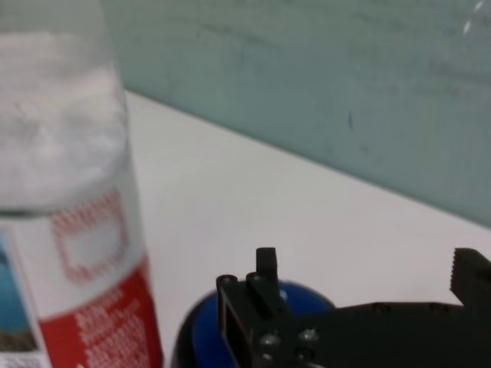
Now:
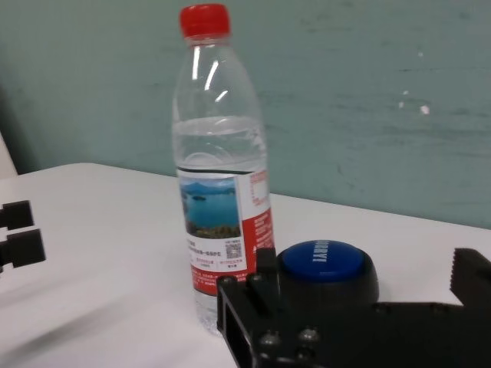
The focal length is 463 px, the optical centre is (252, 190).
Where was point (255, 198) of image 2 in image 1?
[72, 267]
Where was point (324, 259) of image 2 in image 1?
hidden
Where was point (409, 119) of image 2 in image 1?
[477, 56]
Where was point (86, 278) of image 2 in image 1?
out of view
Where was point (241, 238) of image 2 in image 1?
[40, 353]
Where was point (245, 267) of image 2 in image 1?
out of view
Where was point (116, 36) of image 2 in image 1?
out of view
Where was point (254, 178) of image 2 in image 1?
[65, 223]
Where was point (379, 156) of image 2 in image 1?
[417, 110]
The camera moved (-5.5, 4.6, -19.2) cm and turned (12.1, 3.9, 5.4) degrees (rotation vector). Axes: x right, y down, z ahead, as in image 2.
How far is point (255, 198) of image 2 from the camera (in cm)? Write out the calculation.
Same point in image 1: (72, 267)
Lens distortion: small
With the camera's turn undone = (72, 267) rotated by (-12.1, -3.9, -5.4) degrees = (35, 397)
Shift in x = 35 - 255 = -220 px
Pixels from centre = 35 - 252 = -217 px
Depth = (focal length · move right - pixels from centre · move ahead) / shift = (463 · (-5.5) - (-217) · (-19.2)) / (-220) = (-2546.5 - 4166.4) / (-220) = -6712.9 / (-220) = 30.5 cm
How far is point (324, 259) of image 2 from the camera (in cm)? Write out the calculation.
Same point in image 1: hidden, so can't triangulate
Depth by eye ≈ 36.4 cm
